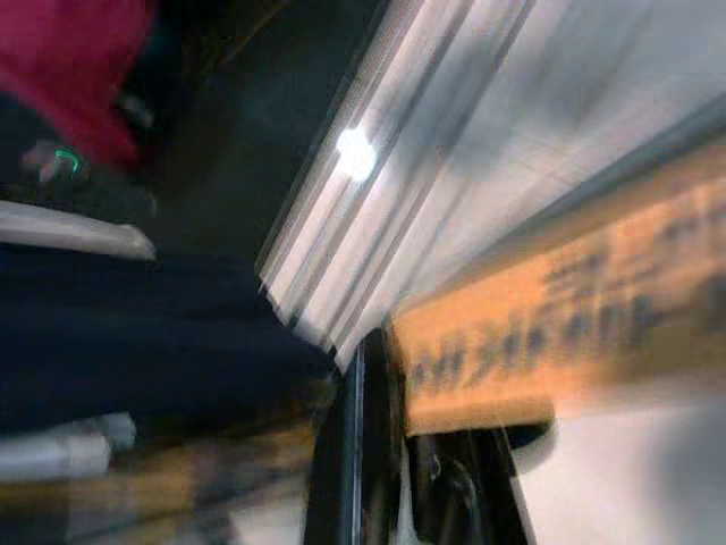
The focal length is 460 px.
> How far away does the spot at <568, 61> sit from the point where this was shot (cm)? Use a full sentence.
From where the picture was taken, the spot at <568, 61> is about 73.5 centimeters away.
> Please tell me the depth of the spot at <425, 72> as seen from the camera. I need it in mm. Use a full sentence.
From the viewpoint of this photo, the spot at <425, 72> is 861 millimeters away.
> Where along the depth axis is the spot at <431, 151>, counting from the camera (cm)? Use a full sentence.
Along the camera's viewing axis, the spot at <431, 151> is 84.2 centimeters out.
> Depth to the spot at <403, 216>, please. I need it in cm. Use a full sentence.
The distance from the camera to the spot at <403, 216> is 86.2 centimeters.
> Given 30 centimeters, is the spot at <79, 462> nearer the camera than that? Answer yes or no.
Yes
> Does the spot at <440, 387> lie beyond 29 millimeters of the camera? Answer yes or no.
Yes
